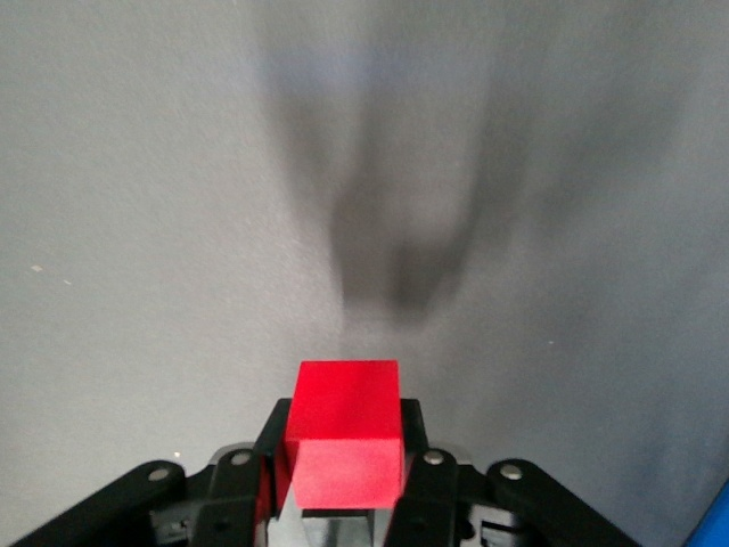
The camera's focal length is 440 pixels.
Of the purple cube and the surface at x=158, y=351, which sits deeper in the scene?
not in the image

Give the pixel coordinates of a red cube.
x=344, y=437

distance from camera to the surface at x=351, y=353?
21.0 centimeters

